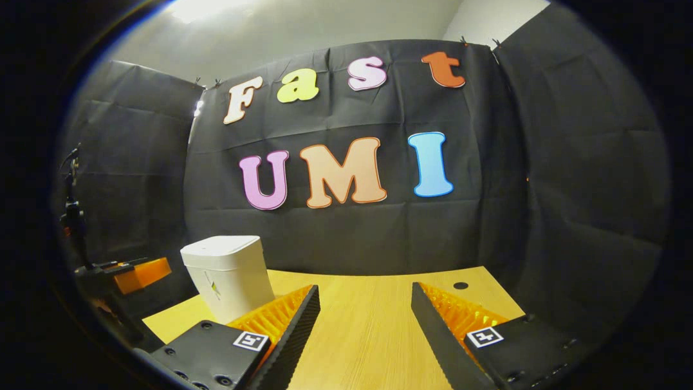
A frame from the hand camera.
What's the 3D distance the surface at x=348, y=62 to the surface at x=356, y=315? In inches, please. 51.1 inches
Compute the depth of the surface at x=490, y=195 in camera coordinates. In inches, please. 29.6 inches
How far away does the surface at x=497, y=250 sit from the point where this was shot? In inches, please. 28.9 inches
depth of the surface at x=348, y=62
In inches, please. 37.1 inches
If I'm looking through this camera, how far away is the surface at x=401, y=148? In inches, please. 33.7 inches
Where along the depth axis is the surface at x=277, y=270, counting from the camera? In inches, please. 39.4 inches
